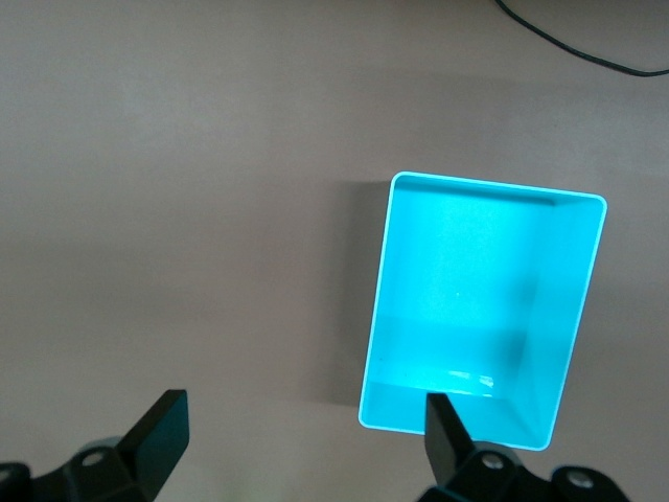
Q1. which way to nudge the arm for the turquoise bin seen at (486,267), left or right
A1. I'm going with right.

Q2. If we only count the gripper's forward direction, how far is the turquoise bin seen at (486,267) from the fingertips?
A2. Approx. 0.373 m.

